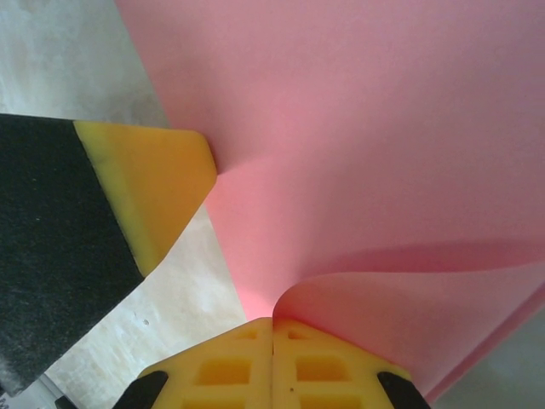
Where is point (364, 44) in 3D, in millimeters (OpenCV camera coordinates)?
(18, -32, 65)

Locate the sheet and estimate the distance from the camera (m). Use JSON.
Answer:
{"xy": [383, 128], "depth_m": 0.067}

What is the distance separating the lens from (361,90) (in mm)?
68

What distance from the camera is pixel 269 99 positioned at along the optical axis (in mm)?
82

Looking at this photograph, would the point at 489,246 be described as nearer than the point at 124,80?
Yes

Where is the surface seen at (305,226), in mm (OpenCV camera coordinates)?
(8, 5, 87)

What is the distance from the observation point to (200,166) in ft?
0.296

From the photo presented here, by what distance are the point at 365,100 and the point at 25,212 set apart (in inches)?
2.50

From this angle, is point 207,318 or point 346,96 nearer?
point 346,96

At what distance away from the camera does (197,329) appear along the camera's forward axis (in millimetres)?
138

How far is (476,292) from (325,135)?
45 millimetres

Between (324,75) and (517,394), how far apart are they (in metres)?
0.076

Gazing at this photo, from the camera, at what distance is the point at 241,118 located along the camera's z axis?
0.090 metres

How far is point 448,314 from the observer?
0.070m

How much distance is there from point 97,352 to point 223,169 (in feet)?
0.696

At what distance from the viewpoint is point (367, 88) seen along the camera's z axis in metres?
0.067

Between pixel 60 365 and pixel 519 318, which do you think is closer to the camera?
pixel 519 318

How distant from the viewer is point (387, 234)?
0.242 feet
